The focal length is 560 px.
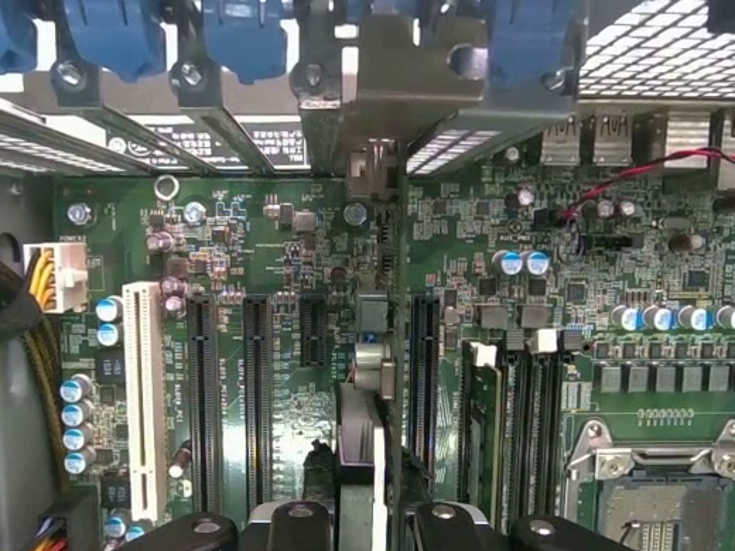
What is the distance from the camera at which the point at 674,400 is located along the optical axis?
0.22 meters

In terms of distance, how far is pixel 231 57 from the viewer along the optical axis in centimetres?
8.4

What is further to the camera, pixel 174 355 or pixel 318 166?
pixel 174 355

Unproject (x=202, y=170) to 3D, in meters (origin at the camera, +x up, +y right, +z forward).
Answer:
(0.036, -0.057, 0.189)

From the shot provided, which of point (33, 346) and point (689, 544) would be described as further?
point (689, 544)

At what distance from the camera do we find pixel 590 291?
0.699 feet

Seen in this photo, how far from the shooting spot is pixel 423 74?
92 mm

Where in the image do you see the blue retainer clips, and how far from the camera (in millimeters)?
(118,20), 78 millimeters

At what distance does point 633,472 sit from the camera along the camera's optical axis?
21.7cm

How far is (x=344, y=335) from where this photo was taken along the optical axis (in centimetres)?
20.7

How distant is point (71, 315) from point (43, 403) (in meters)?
0.03

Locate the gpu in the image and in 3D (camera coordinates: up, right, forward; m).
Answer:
(363, 444), at (-0.040, -0.001, 0.129)

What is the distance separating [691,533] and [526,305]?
0.12 metres

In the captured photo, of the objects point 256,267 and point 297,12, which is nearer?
point 297,12

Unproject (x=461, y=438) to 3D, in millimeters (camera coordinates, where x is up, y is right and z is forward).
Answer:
(-62, 35, 211)

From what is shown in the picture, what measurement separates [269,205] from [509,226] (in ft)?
0.29

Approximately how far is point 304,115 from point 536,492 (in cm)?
17.7

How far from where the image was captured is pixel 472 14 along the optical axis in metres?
0.09

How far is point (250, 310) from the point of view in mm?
202
